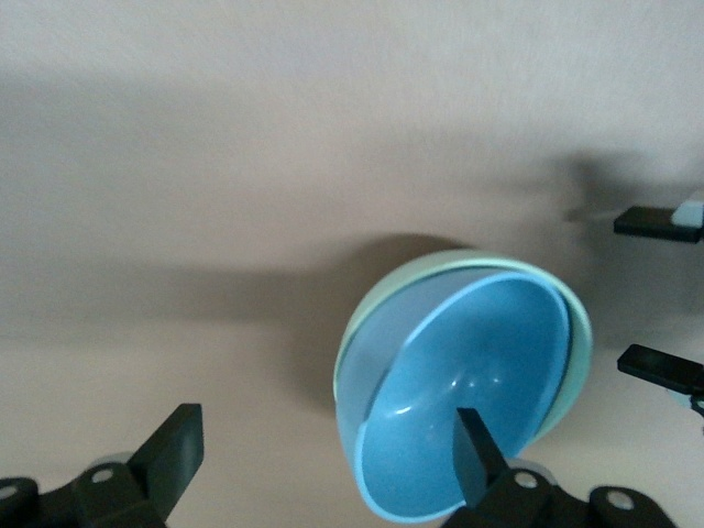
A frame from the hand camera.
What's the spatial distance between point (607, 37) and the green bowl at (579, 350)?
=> 0.160 m.
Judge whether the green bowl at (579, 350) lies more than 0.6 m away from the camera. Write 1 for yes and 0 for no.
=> 0
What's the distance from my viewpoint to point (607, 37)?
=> 0.206 m.
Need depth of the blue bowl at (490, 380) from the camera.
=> 0.255 m.
